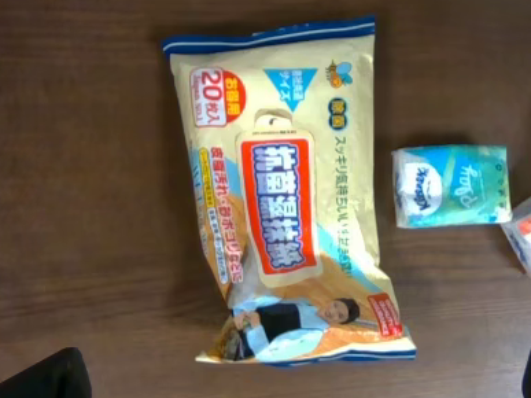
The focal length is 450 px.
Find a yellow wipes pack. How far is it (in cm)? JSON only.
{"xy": [276, 84], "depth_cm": 27.6}
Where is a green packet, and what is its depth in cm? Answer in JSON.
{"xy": [450, 177], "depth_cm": 29.7}
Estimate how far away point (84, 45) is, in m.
0.291
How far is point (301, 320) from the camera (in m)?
0.260
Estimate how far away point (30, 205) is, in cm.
28.6
